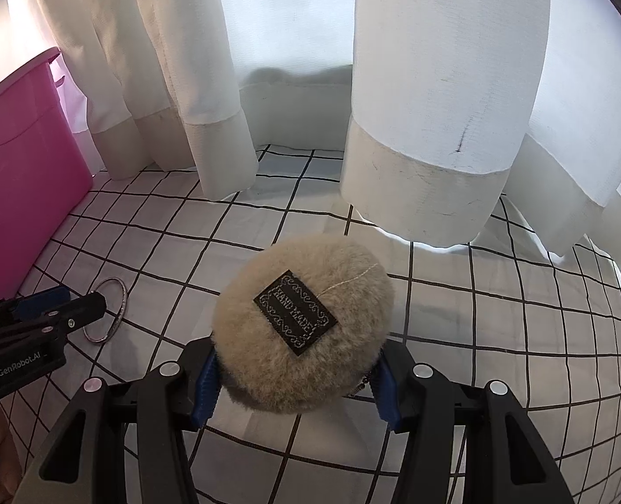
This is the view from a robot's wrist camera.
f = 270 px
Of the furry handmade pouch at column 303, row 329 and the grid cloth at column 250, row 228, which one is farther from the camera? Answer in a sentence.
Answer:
Between the grid cloth at column 250, row 228 and the furry handmade pouch at column 303, row 329, the one lying at greater depth is the grid cloth.
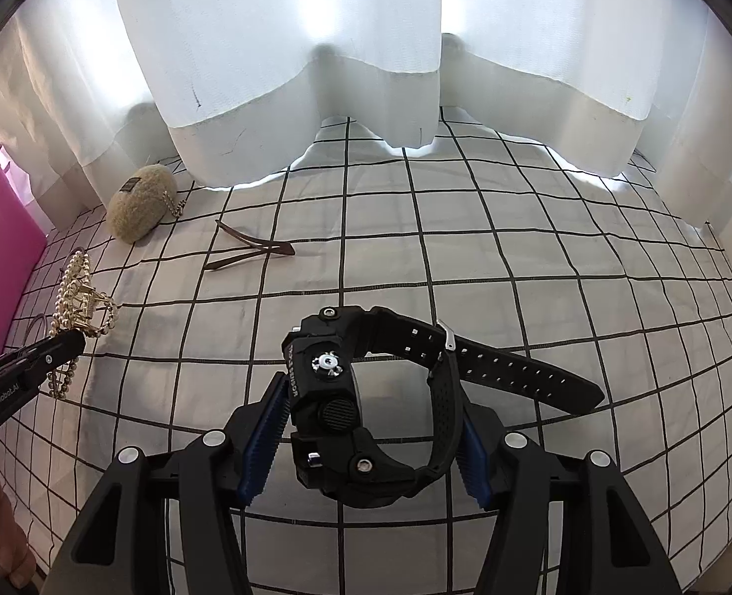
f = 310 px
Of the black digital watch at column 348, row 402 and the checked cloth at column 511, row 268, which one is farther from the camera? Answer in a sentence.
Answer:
Between the checked cloth at column 511, row 268 and the black digital watch at column 348, row 402, the one lying at greater depth is the checked cloth.
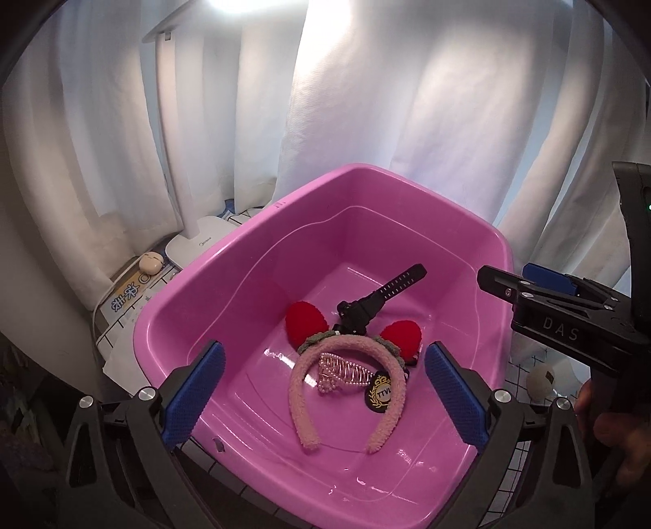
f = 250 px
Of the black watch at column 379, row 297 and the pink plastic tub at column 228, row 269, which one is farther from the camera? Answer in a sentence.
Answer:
Between the pink plastic tub at column 228, row 269 and the black watch at column 379, row 297, the one lying at greater depth is the black watch.
